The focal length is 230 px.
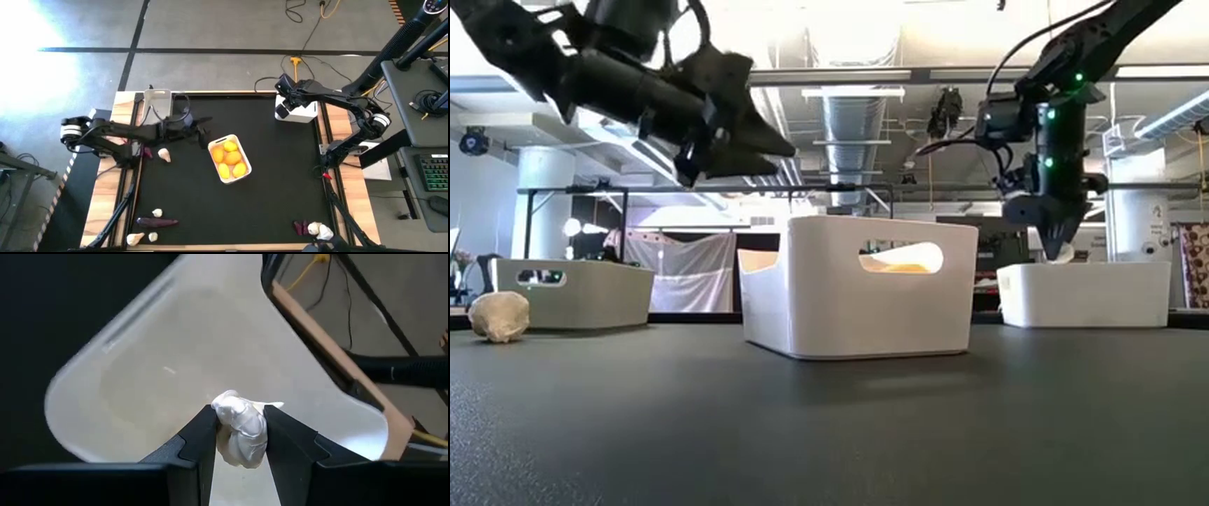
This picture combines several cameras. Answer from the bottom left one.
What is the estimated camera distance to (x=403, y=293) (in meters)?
1.562

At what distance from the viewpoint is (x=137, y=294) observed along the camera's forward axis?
0.177 meters

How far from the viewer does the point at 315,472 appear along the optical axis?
0.060m

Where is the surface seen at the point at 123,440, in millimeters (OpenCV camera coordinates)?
(-78, 46, 175)

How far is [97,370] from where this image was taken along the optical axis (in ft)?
0.544

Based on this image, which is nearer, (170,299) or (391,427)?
(170,299)

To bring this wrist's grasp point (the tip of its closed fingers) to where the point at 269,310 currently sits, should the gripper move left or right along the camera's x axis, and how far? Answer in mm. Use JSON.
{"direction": "right", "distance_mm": 30}

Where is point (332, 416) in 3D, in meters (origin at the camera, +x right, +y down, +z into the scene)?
(0.092, 0.031, 0.192)

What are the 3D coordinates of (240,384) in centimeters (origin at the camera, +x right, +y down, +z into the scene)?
(1.6, 0.3, 20.7)

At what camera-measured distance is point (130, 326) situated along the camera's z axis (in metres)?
0.177

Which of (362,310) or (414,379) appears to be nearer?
(414,379)

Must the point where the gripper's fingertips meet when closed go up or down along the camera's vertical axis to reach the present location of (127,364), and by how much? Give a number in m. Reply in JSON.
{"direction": "up", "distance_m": 0.031}

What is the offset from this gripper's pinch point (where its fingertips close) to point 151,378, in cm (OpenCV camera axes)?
(-6.9, -2.0, 7.0)

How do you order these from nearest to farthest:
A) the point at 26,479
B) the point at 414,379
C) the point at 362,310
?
the point at 26,479 → the point at 414,379 → the point at 362,310

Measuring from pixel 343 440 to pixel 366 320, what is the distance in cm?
156.5

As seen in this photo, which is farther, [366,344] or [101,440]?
[366,344]

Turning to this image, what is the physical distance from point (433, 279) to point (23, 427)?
240.5 centimetres

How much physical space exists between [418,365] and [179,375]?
3.670 ft

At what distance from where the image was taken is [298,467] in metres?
0.070

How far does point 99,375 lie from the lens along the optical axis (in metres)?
0.166

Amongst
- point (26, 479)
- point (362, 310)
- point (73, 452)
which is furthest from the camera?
point (362, 310)

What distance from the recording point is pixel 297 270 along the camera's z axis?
122.0 cm

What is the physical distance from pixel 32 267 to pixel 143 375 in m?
0.101

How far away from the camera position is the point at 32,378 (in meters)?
0.155

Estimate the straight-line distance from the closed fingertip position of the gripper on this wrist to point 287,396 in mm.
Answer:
118

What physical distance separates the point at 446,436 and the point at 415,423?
45.7 cm

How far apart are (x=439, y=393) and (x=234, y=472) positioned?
2.355 m
